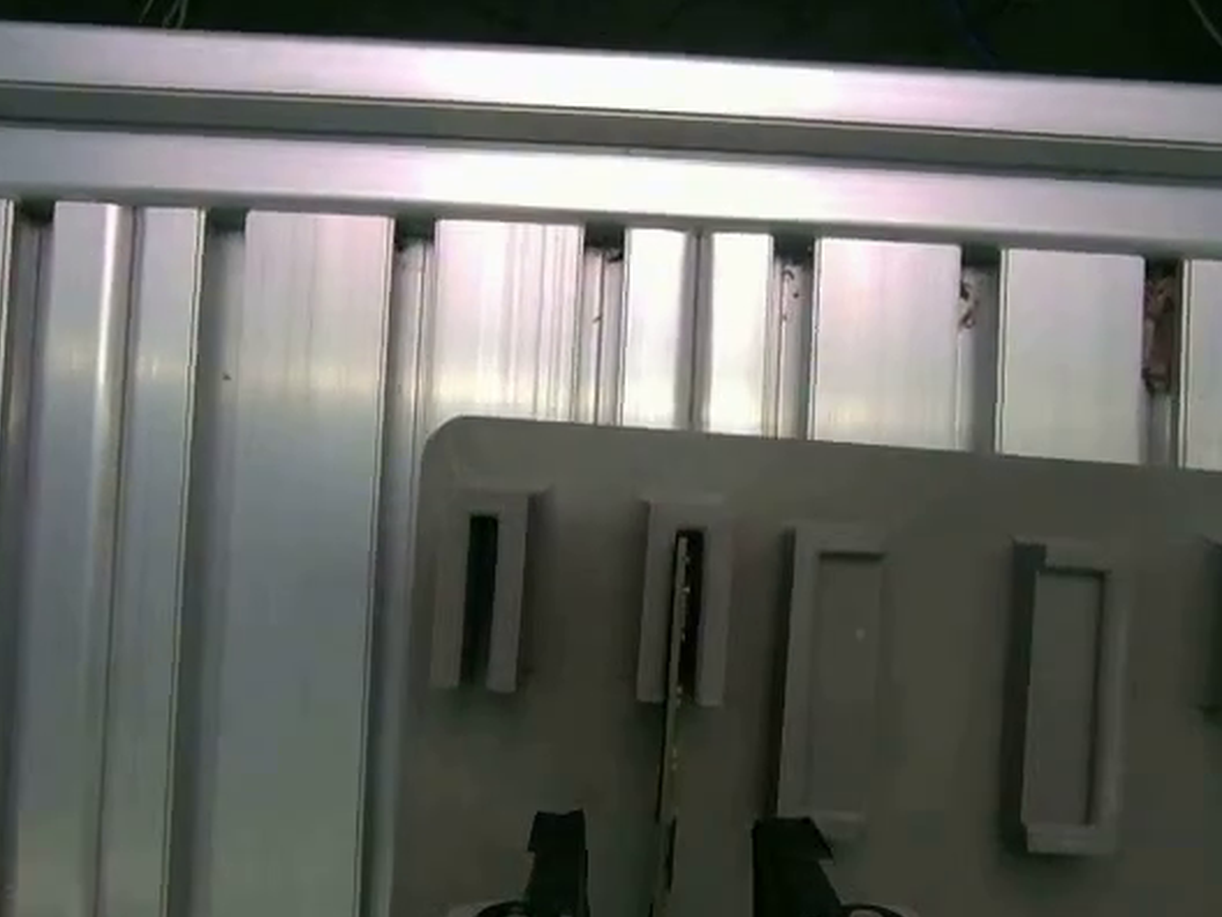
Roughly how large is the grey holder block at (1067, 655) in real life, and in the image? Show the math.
Real size ≈ 5.8 cm
Opposite edges: (1057, 853), (1074, 543)
Size in pixels = √((1074 - 1057)² + (853 - 543)²) = 310 px
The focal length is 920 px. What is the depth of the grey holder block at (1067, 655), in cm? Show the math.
Distance = focal length × real size / size in pixels = 920 × 5.8 / 310 = 17.2 cm
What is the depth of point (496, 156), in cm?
19.3
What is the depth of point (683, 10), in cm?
102.9
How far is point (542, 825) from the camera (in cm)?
15.4
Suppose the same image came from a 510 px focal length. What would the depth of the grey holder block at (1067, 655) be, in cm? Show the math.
Distance = focal length × real size / size in pixels = 510 × 5.8 / 310 = 9.5 cm
